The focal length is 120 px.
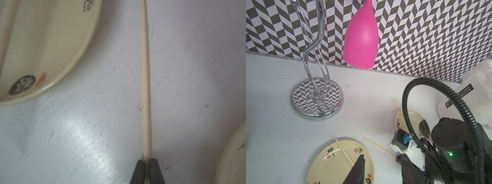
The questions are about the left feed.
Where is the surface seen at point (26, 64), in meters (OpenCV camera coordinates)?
(-0.074, -0.020, 0.104)

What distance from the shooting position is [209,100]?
0.296 ft

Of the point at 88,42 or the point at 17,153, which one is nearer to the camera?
the point at 88,42

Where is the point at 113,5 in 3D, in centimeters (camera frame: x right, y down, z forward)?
(-0.7, -6.6, 10.1)

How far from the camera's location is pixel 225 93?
0.089m

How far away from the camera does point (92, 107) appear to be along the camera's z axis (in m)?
0.102

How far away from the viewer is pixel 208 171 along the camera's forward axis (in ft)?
0.286

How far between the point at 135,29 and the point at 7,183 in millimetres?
164

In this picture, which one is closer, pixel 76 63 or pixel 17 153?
pixel 76 63

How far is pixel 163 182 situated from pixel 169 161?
37mm

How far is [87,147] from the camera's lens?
0.333 ft

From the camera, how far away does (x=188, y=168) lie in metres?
0.090

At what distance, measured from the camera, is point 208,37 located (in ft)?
0.307

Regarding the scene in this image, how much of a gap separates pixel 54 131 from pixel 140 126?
0.073 metres

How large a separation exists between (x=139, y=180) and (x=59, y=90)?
0.088 meters

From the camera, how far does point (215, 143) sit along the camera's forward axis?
8.8cm

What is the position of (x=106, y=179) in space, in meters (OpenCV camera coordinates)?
(-0.014, 0.071, 0.099)

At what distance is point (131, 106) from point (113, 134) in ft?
0.091

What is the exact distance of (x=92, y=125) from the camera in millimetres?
101
